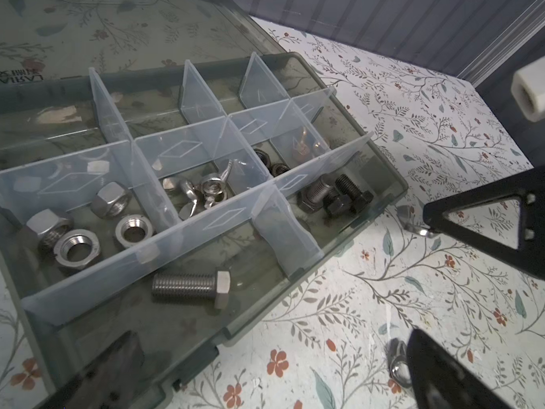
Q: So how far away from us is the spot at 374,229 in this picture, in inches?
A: I'd estimate 11.6 inches.
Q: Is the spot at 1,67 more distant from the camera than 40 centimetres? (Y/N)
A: N
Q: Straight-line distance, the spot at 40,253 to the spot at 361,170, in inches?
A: Just about 11.2 inches.
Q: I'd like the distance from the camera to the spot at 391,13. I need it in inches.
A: It's about 19.5 inches away.
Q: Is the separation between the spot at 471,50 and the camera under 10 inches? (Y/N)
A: N
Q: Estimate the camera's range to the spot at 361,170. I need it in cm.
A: The camera is 30.1 centimetres from the spot at 361,170.
